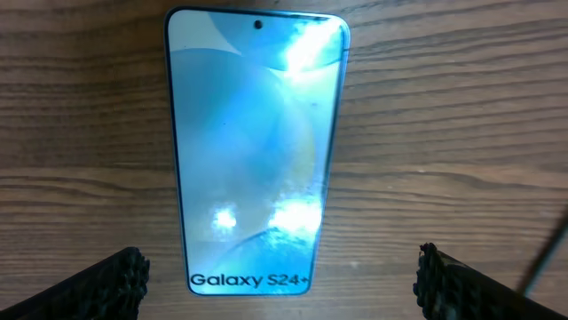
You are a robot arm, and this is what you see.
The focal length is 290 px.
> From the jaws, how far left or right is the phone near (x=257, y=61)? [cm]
Left by 1.0 cm
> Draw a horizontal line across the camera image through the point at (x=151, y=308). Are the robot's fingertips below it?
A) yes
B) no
B) no
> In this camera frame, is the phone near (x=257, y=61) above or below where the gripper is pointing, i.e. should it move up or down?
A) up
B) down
A) up
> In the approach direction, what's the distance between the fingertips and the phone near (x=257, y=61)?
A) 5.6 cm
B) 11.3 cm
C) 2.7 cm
A) 5.6 cm
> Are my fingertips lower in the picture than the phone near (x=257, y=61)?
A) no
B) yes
B) yes
